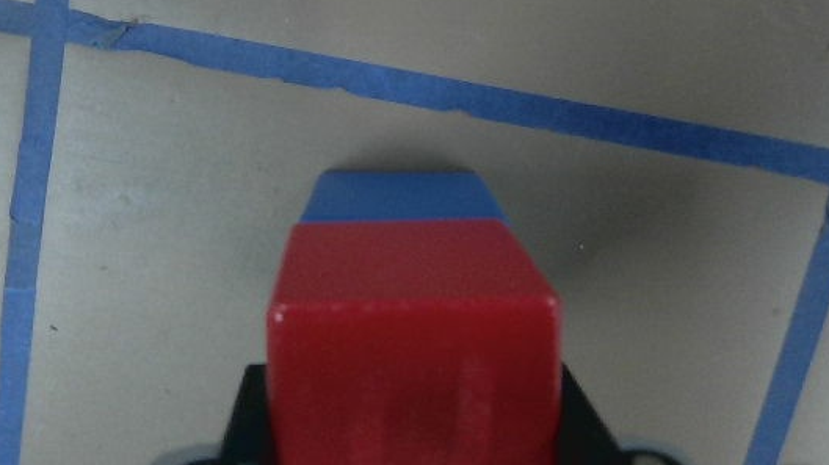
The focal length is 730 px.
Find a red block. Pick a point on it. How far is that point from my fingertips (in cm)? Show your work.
Where the fingertips would meet: at (403, 401), depth ~ 16.0 cm
Red block: at (414, 331), depth ~ 12.8 cm
Forward = object depth - fingertip depth = 12.8 - 16.0 = -3.2 cm
Right of the fingertips ~ 0.0 cm
Down from the fingertips ~ -2.4 cm
Distance = sqrt(forward**2 + right**2 + down**2) = sqrt((-3.2)**2 + 0.0**2 + (-2.4)**2) = 4.0 cm
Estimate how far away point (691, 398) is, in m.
0.225
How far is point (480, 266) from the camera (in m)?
0.142
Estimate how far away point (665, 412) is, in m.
0.226
